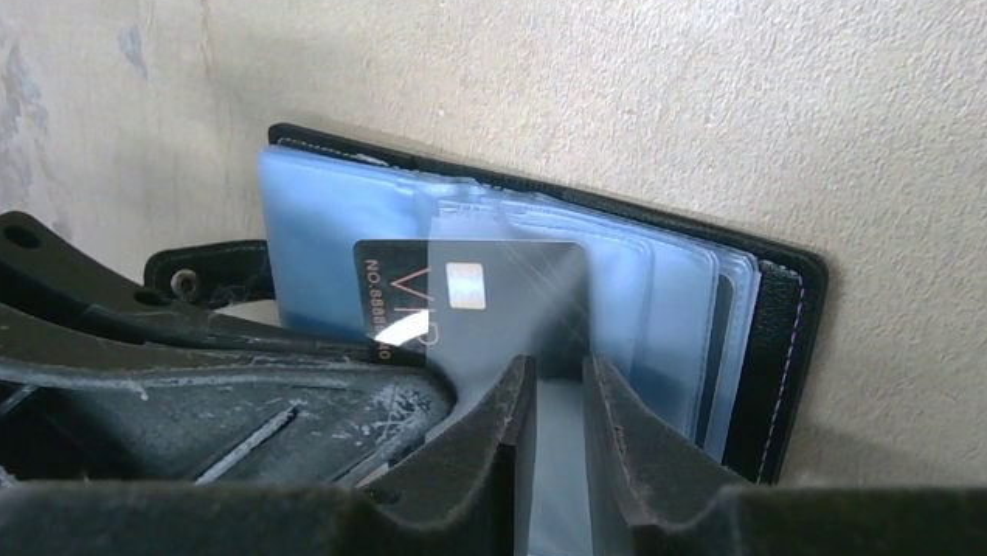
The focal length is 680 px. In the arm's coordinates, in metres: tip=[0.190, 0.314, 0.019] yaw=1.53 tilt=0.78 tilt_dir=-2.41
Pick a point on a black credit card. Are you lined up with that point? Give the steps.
Black credit card: pixel (475, 303)
Where the gripper would land if lowered straight down: (574, 359)
Offset right in the picture ≈ -0.022 m
Offset up in the picture ≈ 0.010 m
Picture right, in the arm's axes = (cos(yaw), sin(yaw)) = (cos(1.53), sin(1.53)) = (0.041, 0.999)
Picture up, in the arm's axes = (-sin(yaw), cos(yaw)) = (-0.999, 0.041)
Move = offset right × picture right + offset up × picture up = -0.022 × (0.041, 0.999) + 0.010 × (-0.999, 0.041) = (-0.011, -0.022) m
Goal = tip + move = (0.190, 0.314) + (-0.011, -0.022) = (0.179, 0.292) m
Length of the move = √((-0.011)² + (-0.022)²) = 0.025 m
Lined up (within 0.02 m)? 0.025 ≥ 0.02, so no
